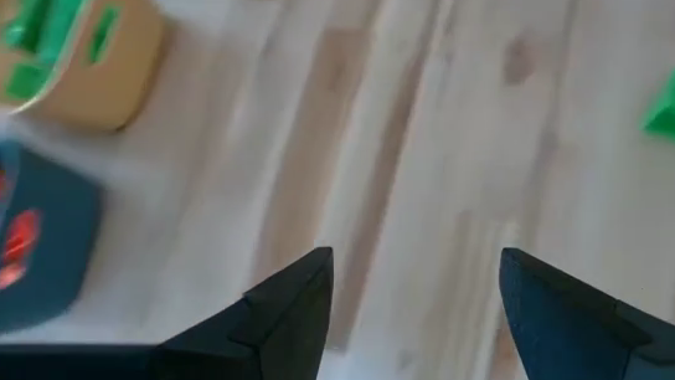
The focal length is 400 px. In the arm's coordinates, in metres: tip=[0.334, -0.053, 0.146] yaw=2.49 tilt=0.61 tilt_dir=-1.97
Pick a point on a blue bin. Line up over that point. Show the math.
Blue bin: at (45, 190)
Spot straight below the gripper: (446, 285)
Gap right in the image ≈ -0.263 m
Gap up in the image ≈ 0.062 m
Image right, in the arm's axes = (cos(yaw), sin(yaw)) = (cos(2.49), sin(2.49)) = (-0.795, 0.606)
Image up, in the arm's axes = (-sin(yaw), cos(yaw)) = (-0.606, -0.795)
Move = gap right * image right + gap up * image up = -0.263 * (-0.795, 0.606) + 0.062 * (-0.606, -0.795) = (0.172, -0.209) m
New position = tip + move = (0.334, -0.053) + (0.172, -0.209) = (0.506, -0.262) m
Length of the move = sqrt(0.172^2 + (-0.209)^2) = 0.271 m
Lined up before moving (within 0.02 m)? 0.271 >= 0.02, so no
